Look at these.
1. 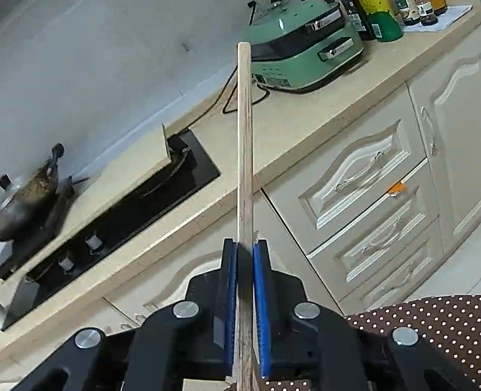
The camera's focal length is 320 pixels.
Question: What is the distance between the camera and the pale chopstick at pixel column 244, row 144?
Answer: It's about 144 millimetres away.

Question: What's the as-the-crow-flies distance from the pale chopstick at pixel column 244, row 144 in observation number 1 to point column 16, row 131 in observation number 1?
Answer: Roughly 1116 millimetres in a straight line.

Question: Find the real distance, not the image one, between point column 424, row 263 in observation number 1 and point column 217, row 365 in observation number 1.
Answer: Straight line: 1048 millimetres.

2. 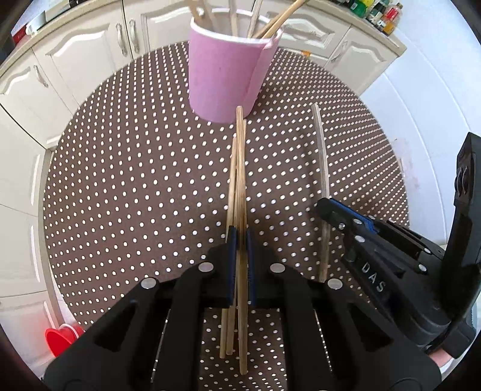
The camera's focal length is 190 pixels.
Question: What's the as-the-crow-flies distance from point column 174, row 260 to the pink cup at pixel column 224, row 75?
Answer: I'd say 169 millimetres.

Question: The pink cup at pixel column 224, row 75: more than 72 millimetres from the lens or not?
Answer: Yes.

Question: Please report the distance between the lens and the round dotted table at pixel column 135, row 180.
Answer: It's roughly 166 millimetres from the lens.

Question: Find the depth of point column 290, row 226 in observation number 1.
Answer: 660 millimetres from the camera.

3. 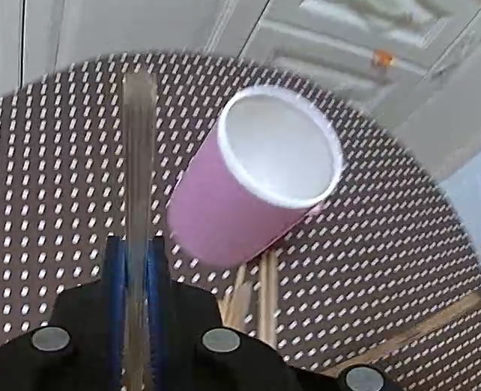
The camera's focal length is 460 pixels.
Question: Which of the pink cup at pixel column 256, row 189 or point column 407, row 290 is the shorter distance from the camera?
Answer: Going with the pink cup at pixel column 256, row 189.

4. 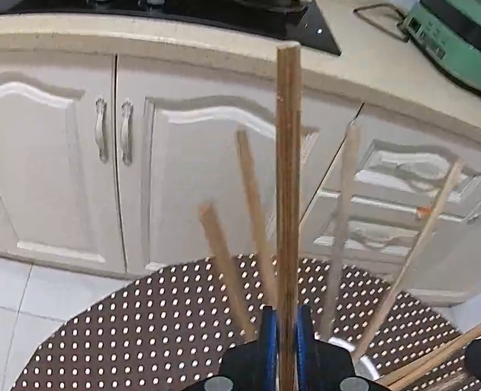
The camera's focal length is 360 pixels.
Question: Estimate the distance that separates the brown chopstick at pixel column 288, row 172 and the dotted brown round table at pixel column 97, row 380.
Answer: roughly 251 millimetres

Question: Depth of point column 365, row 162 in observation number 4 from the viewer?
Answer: About 656 millimetres from the camera.

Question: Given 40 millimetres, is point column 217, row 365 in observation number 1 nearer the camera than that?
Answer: No.

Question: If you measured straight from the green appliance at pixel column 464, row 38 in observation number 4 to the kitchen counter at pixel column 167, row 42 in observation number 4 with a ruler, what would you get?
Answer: Straight line: 598 millimetres.

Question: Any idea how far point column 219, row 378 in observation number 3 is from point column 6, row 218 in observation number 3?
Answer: It comes to 263 millimetres.

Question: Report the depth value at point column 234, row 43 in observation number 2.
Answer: Estimated at 105 millimetres.

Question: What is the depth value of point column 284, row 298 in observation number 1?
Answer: Around 90 millimetres.

